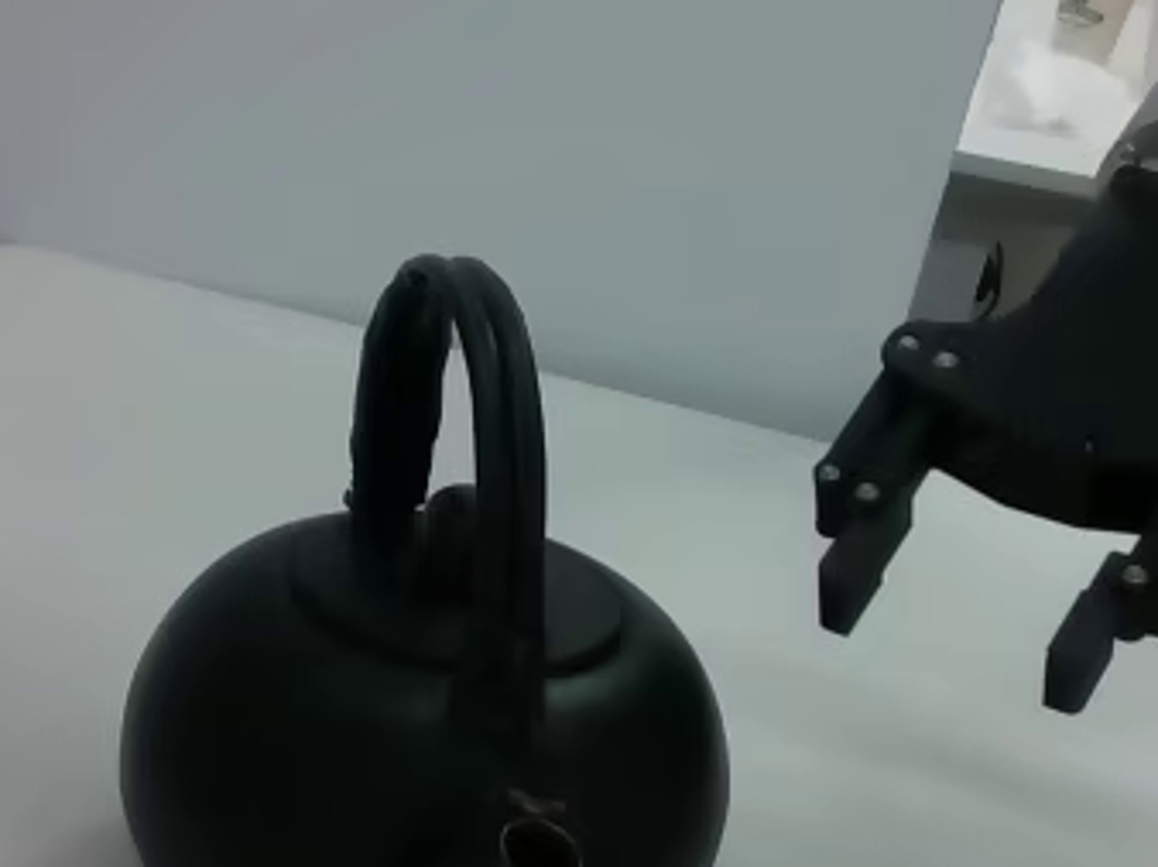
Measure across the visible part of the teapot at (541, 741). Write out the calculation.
Physical size ≈ 12.6 cm
Opposite edges: (244, 542), (713, 857)
Size in the image = √((713 − 244)² + (857 − 542)²) = 565 px
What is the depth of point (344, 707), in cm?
41.5
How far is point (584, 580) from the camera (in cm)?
46.2
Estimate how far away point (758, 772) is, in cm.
58.5
